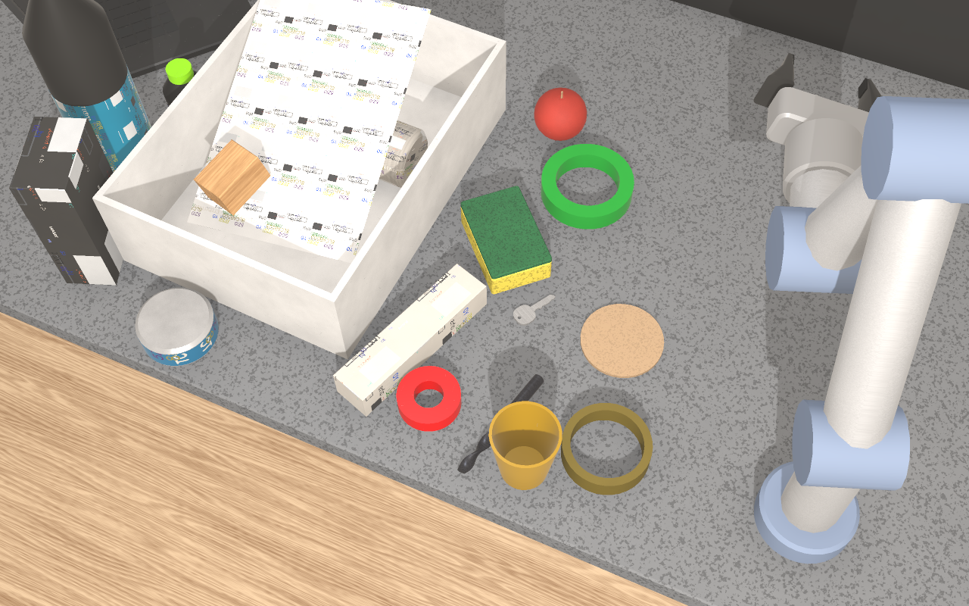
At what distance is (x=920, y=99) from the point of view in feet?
2.59

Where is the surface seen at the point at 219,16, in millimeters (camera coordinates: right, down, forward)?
(-352, -382, 1492)

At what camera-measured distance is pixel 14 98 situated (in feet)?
4.71

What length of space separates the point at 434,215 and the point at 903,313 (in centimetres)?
60.6

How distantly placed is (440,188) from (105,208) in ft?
1.21

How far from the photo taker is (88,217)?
3.917ft

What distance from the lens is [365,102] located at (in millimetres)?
1240

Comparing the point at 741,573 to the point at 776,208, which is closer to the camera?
the point at 776,208

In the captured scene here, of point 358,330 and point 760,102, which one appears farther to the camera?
point 358,330

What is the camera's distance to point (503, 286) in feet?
4.15

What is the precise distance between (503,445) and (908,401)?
439mm

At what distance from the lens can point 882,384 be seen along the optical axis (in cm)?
90.0

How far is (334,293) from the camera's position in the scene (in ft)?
3.72

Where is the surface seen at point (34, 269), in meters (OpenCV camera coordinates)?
(-0.521, -0.039, 1.298)

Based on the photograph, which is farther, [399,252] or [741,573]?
[399,252]

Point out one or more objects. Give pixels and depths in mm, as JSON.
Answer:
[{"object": "sponge", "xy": [506, 239], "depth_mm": 1266}, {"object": "can", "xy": [176, 326], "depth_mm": 1214}]

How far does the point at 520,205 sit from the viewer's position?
1.29 m

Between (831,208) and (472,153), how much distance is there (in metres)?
0.55
